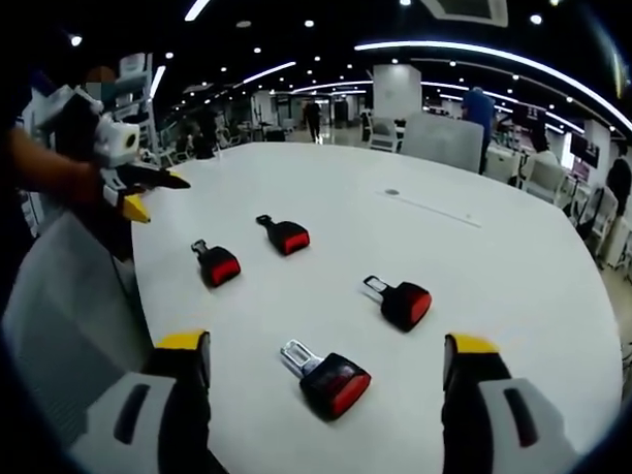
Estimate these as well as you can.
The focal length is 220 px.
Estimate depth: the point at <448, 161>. It's about 90.3 centimetres away.
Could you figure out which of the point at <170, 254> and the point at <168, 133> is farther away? That's the point at <168, 133>.
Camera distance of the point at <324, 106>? Somewhere near 587.3 centimetres.
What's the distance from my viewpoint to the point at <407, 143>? 104.2 centimetres, roughly.
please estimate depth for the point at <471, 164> It's 82.5 centimetres away.
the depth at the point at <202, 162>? The depth is 121.1 centimetres.
